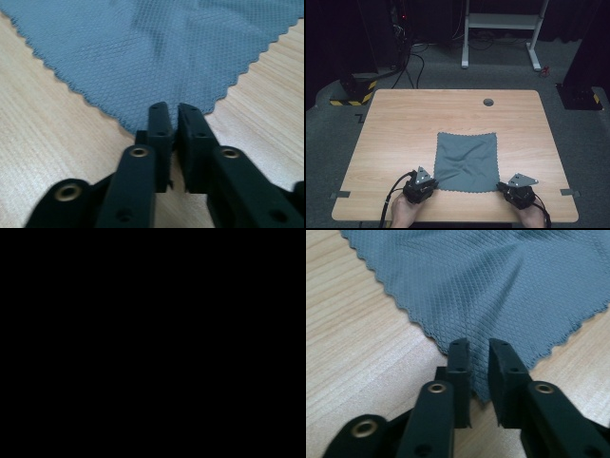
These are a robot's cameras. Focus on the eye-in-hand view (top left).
- depth to the spot at pixel (x=75, y=192): 61mm.
- distance between the cloth near (x=145, y=57) and the spot at pixel (x=195, y=47): 36mm.
- further back: the spot at pixel (x=152, y=18) or the cloth near (x=145, y=57): The spot at pixel (x=152, y=18).
- sensor-to-spot at pixel (x=70, y=89) distance: 124mm.
- depth reading for the spot at pixel (x=195, y=47): 139mm.
